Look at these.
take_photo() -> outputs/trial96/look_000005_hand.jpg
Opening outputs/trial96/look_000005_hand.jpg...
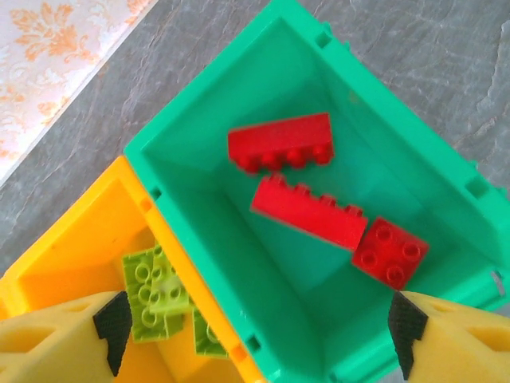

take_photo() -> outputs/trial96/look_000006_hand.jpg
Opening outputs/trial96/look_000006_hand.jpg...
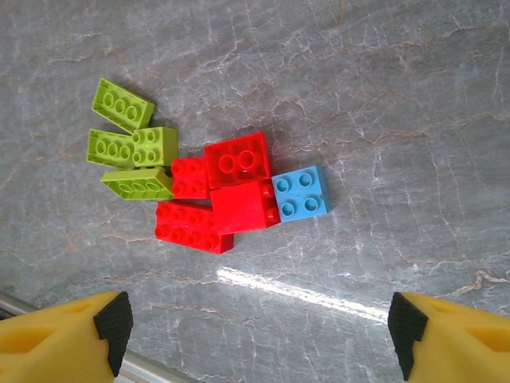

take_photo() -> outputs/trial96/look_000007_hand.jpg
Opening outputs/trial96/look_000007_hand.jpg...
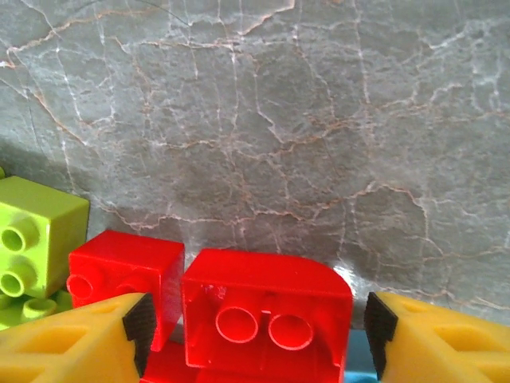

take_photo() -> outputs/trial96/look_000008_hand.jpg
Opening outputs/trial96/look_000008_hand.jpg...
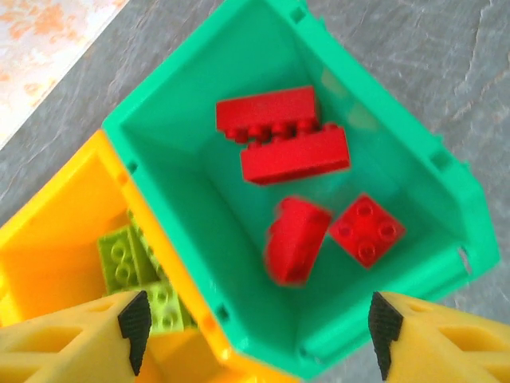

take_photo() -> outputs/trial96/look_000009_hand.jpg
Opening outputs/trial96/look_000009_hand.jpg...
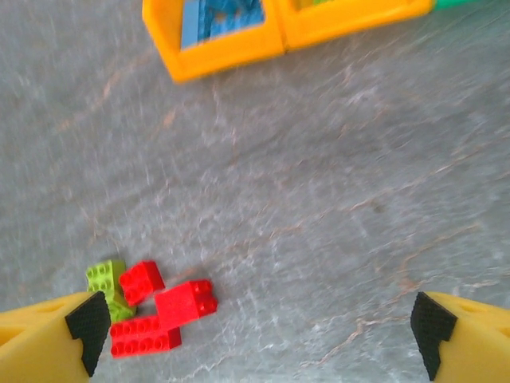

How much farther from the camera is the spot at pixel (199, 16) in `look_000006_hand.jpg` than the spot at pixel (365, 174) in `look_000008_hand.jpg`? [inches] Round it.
2 inches

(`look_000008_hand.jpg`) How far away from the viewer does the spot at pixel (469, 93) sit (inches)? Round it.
roughly 7 inches

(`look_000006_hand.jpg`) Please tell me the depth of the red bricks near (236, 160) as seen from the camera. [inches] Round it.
roughly 9 inches

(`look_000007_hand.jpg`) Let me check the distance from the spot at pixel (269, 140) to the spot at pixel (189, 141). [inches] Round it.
roughly 1 inch

